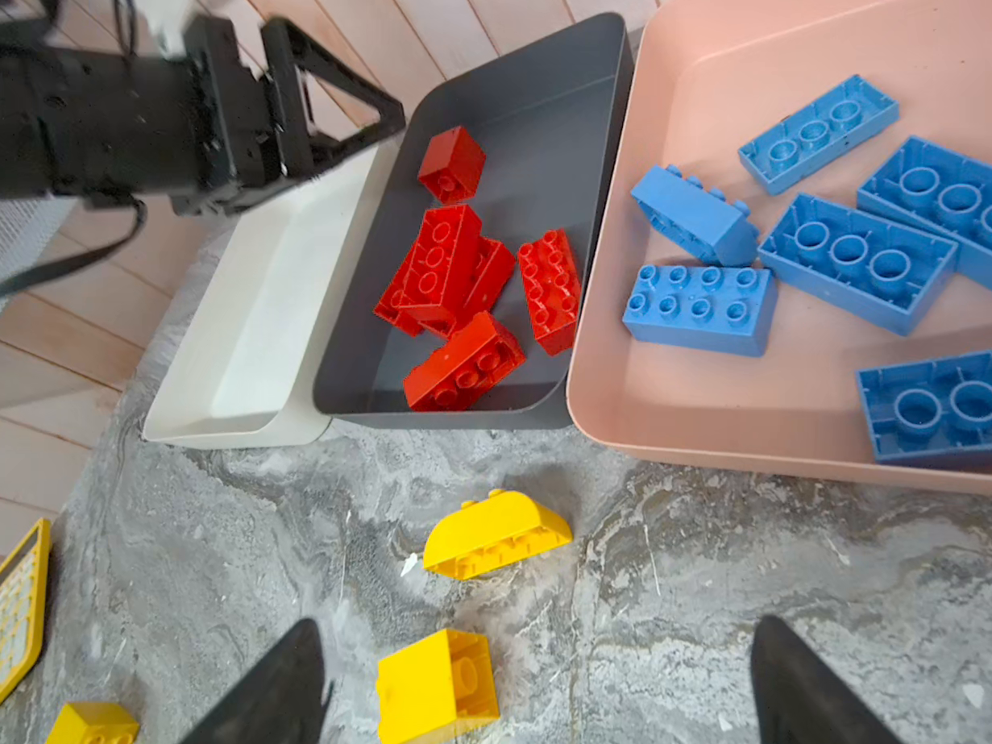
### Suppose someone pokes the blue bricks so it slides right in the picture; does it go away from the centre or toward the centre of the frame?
away from the centre

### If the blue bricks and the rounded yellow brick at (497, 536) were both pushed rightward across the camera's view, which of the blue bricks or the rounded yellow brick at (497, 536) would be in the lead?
the blue bricks

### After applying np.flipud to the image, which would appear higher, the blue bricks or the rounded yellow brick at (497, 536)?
the rounded yellow brick

